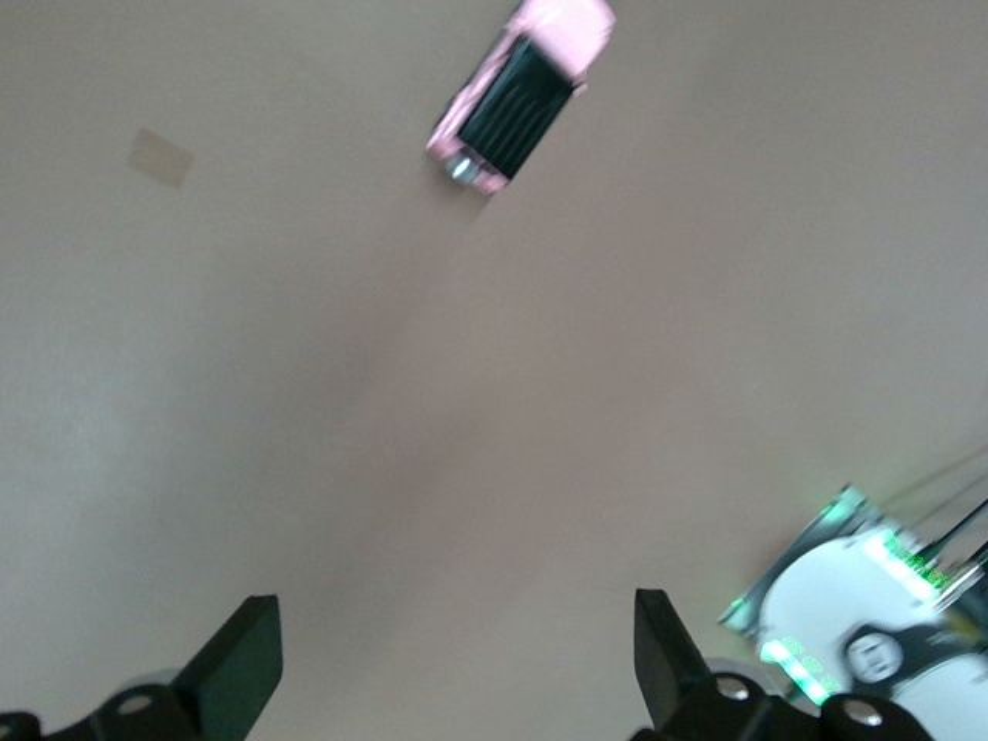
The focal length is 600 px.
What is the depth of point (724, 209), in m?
0.448
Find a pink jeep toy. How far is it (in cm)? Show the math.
Location: (488, 130)
Opposite edges: (484, 58), (560, 112)
Size in the image = √((560 - 484)² + (112 - 58)²) = 93 px
Real size ≈ 5.7 cm
Distance from the camera = focal length · real size / size in the image = 600 · 5.7 / 93 = 36.8 cm
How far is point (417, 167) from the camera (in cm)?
38.3
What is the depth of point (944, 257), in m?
0.518
